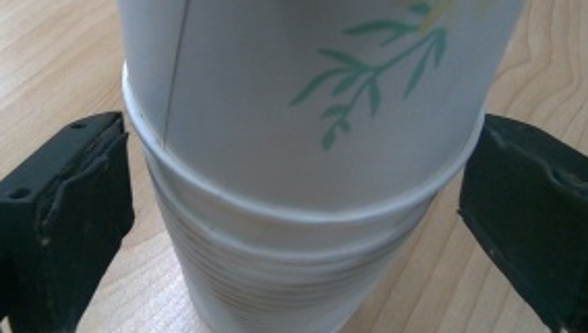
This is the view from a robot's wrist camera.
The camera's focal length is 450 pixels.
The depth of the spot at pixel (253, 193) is 7 cm.
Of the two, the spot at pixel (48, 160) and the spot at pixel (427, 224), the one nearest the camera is the spot at pixel (48, 160).
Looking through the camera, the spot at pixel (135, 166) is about 21 cm away.
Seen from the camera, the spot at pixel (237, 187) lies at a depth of 7 cm.
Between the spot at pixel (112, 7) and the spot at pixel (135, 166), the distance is 12 cm.
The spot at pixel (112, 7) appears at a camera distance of 27 cm.
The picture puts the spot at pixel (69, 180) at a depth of 8 cm.
